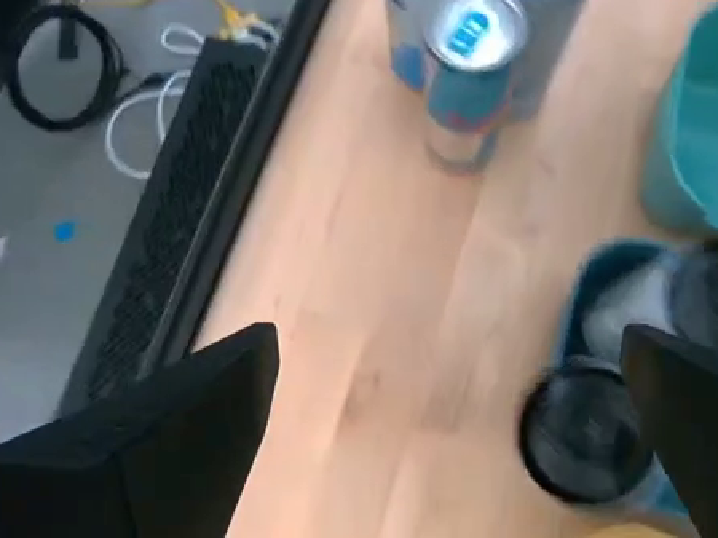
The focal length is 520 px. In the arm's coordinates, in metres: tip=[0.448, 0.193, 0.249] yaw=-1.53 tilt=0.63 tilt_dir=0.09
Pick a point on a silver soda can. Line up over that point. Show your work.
Silver soda can: pixel (476, 34)
Spot straight below the gripper: (444, 386)
Offset right in the picture ~ 0.016 m
Offset up in the picture ~ 0.164 m
Picture right, in the arm's axes = (cos(yaw), sin(yaw)) = (cos(-1.53), sin(-1.53)) = (0.041, -0.999)
Picture up, in the arm's axes = (-sin(yaw), cos(yaw)) = (0.999, 0.041)
Move = offset right * picture right + offset up * picture up = 0.016 * (0.041, -0.999) + 0.164 * (0.999, 0.041) = (0.164, -0.009) m
New position = tip + move = (0.448, 0.193) + (0.164, -0.009) = (0.612, 0.184) m
Distance to move = sqrt(0.164**2 + (-0.009)**2) = 0.164 m
Lined up to begin with (within 0.02 m)? 0.164 >= 0.02, so no
